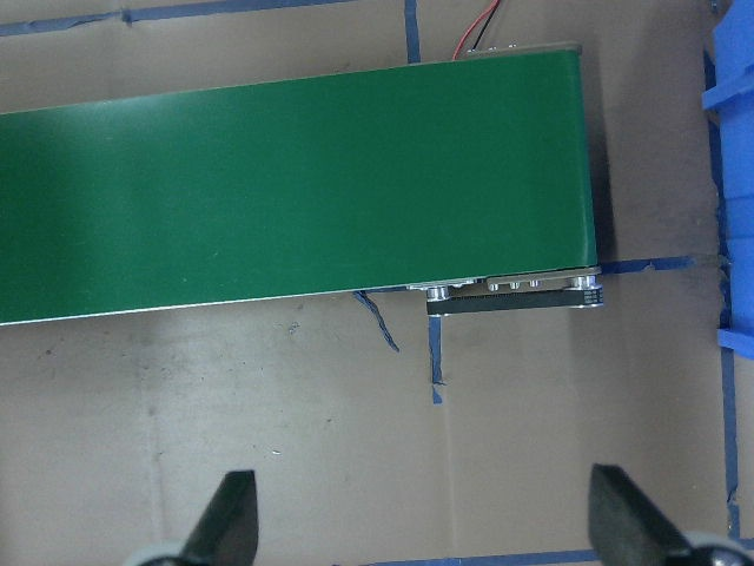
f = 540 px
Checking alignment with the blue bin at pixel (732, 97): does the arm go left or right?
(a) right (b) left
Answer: (a)
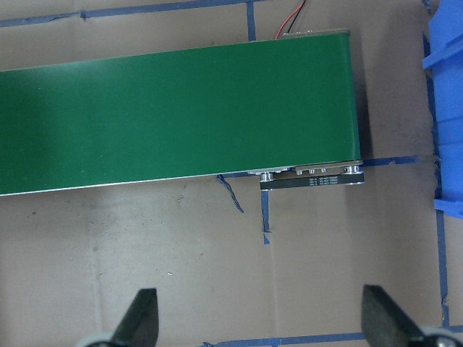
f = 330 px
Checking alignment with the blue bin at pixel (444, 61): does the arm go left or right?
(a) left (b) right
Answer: (b)
